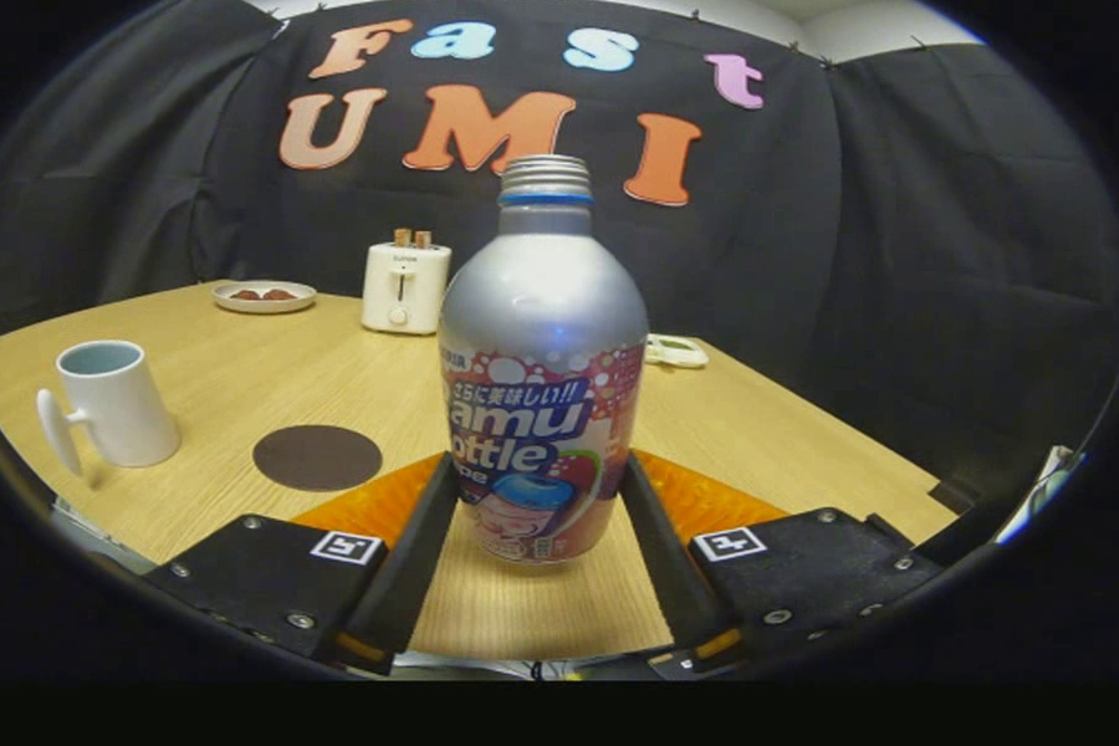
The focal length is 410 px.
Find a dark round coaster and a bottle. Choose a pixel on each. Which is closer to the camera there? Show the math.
Dark round coaster: at (313, 458), depth ≈ 25.5 cm
Bottle: at (541, 317), depth ≈ 10.2 cm
Compare the depths: 10.2 < 25.5
Closer to the camera: bottle
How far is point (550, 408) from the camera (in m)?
0.108
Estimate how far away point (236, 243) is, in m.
0.844
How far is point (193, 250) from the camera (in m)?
0.729
